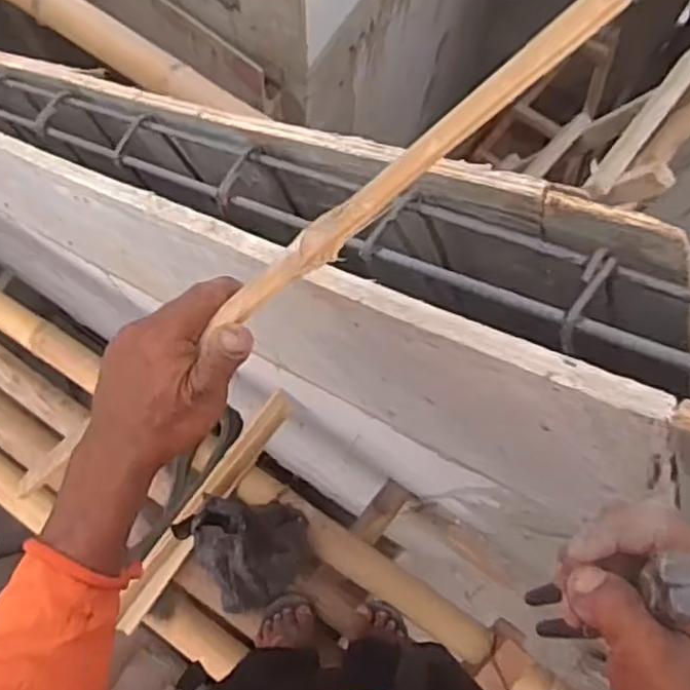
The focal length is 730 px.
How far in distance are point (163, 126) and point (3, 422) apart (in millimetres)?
899

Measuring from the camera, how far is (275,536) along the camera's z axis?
113.8 cm

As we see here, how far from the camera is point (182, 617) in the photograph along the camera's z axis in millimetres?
1293

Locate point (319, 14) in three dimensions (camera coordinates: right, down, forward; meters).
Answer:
(-0.066, -0.783, 1.788)

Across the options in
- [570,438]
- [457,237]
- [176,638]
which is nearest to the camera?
[570,438]

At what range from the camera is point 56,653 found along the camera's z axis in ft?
1.199

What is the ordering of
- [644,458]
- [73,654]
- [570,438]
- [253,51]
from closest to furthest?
1. [73,654]
2. [644,458]
3. [570,438]
4. [253,51]

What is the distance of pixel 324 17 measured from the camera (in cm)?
183.2

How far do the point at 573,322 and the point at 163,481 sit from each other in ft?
3.415

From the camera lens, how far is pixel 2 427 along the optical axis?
4.500 feet

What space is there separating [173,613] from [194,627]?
4.9cm

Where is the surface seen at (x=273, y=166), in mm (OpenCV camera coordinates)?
(-63, -153, 636)

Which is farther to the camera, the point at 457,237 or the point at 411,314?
the point at 457,237

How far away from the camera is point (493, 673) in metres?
1.208

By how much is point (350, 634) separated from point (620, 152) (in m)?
1.133

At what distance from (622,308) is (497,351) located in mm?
127

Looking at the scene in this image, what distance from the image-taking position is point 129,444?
39.9 centimetres

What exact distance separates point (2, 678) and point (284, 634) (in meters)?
0.925

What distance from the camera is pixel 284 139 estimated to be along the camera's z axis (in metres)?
0.626

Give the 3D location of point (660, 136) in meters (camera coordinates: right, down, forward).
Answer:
(0.681, -0.451, 1.704)

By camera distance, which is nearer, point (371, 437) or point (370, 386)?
point (370, 386)

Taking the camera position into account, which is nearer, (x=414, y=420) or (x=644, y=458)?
(x=644, y=458)

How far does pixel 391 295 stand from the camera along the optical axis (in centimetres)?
49.8
